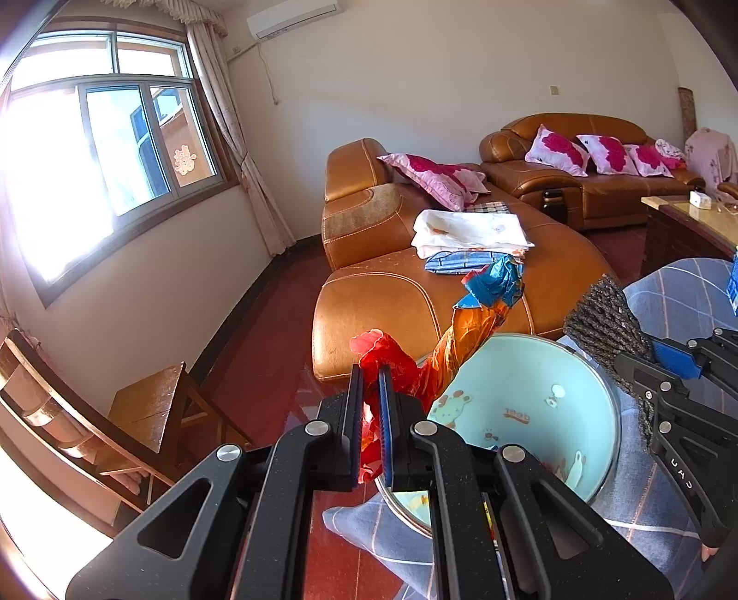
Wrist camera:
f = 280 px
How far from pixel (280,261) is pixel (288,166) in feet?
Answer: Estimated: 2.8 ft.
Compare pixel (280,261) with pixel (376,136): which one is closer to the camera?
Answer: That's pixel (376,136).
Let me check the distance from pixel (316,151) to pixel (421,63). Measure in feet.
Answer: Somewhere around 4.0 ft.
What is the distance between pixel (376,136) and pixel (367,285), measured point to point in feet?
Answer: 6.0 ft or so.
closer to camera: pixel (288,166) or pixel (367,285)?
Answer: Pixel (367,285) is closer.
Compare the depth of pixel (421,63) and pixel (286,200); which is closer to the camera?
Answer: Pixel (421,63) is closer to the camera.
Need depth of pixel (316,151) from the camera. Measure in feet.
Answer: Roughly 7.1 ft.
